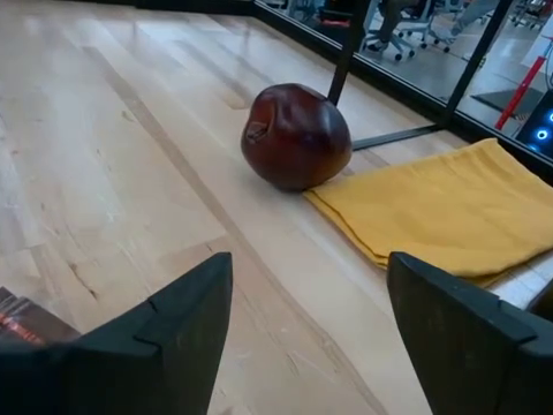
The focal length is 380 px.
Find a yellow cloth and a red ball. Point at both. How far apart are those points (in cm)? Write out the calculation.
Yellow cloth: at (456, 208), depth ≈ 28.3 cm
Red ball: at (295, 144), depth ≈ 23.3 cm
Gap across the image ≈ 13.1 cm
Depth gap = 28.3 - 23.3 = 5.0 cm
Distance = √(gap across the image² + depth gap²) = √(13.1² + 5.0²) = 14.0 cm
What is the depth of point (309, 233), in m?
0.233
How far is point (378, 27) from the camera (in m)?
3.477
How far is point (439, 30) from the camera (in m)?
4.058
